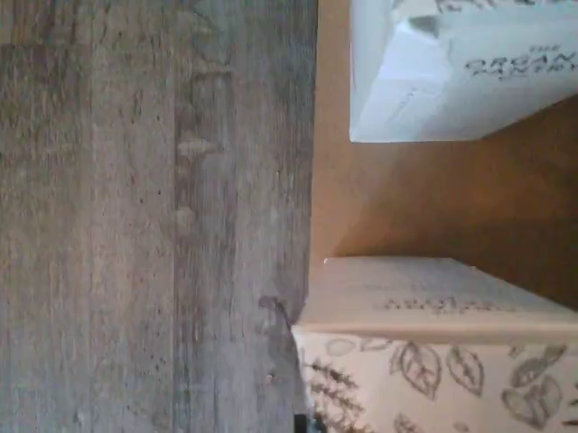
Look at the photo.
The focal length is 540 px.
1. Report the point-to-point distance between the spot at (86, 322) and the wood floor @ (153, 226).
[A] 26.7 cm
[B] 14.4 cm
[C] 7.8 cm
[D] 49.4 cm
C
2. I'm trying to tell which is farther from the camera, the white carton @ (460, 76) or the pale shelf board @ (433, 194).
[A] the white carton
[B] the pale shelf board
B
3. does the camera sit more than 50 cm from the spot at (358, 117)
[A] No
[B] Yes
A
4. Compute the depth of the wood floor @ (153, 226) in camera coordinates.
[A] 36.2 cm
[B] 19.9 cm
A
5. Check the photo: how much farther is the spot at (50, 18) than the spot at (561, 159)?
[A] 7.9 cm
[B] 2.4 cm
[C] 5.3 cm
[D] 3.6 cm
A
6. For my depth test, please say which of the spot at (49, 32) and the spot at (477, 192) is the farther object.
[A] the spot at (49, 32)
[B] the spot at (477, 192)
A
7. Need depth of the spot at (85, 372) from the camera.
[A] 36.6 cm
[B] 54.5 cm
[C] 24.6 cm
A
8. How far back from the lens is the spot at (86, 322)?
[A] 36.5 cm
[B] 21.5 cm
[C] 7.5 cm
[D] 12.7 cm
A
